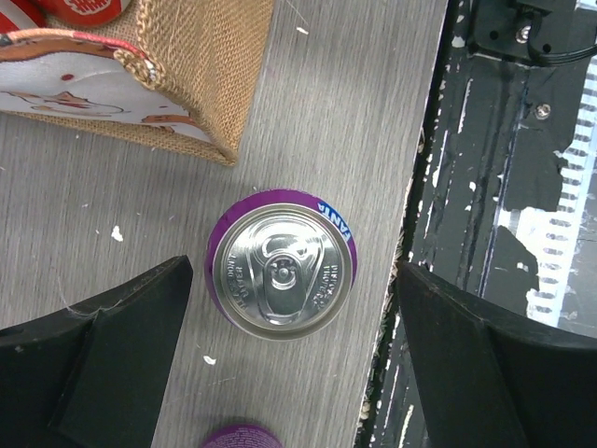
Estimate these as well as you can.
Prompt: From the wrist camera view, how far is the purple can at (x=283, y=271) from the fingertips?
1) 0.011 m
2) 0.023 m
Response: 1) 0.011 m

